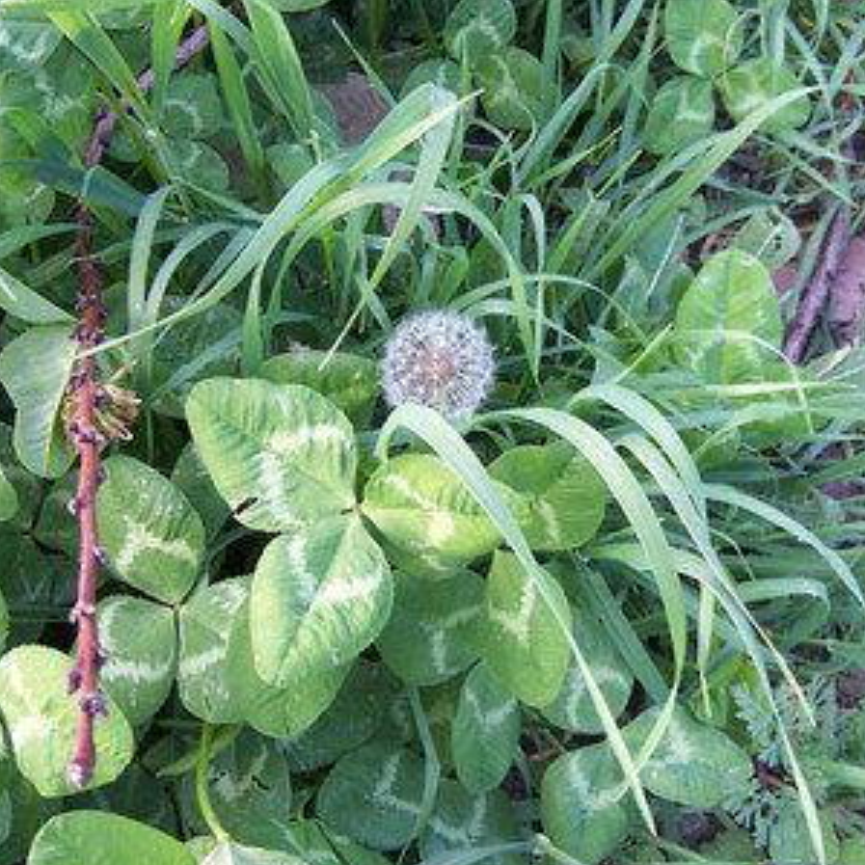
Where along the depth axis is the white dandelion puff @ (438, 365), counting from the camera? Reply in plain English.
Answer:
The white dandelion puff @ (438, 365) lies at roughly 54.4 centimetres from the camera.
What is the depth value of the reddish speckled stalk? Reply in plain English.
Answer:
The depth of the reddish speckled stalk is 47.5 centimetres.
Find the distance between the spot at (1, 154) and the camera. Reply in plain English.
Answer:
The picture puts the spot at (1, 154) at a depth of 49.3 centimetres.
